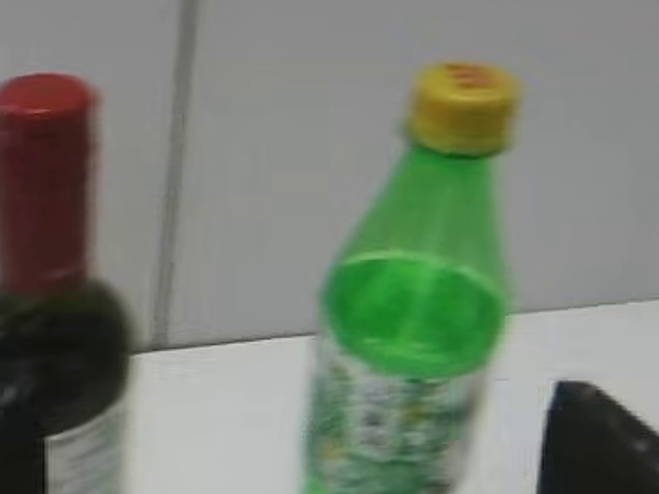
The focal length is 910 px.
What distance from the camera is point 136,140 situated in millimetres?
443

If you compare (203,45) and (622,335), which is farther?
(622,335)

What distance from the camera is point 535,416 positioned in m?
0.492

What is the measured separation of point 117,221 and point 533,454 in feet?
0.788

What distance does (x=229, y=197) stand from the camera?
0.481 m

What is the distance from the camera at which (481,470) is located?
45.5cm

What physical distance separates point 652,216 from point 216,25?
12.47 inches

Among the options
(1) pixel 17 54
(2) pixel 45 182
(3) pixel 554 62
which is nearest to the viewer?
(2) pixel 45 182

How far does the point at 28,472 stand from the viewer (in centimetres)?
11.1

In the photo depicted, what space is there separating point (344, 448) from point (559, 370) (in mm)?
275

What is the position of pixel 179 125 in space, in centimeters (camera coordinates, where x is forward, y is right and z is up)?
(45.0, -7.5, 6.1)

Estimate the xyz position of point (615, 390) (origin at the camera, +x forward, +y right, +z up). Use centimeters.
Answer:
(52.9, 16.0, -8.0)

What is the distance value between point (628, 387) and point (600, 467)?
458mm

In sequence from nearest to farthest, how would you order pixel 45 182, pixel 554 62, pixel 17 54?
1. pixel 45 182
2. pixel 17 54
3. pixel 554 62

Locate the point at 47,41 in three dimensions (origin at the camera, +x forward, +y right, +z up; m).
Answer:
(0.399, -0.126, 0.092)

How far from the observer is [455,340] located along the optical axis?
0.269 metres

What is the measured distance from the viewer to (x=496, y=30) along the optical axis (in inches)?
18.53

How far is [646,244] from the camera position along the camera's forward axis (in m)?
0.602

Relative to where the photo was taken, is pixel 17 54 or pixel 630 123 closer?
pixel 17 54

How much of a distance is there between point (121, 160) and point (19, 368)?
8.21 inches

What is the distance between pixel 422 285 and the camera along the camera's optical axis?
26.6cm

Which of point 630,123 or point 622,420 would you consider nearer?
point 622,420

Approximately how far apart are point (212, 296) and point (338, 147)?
4.40 inches
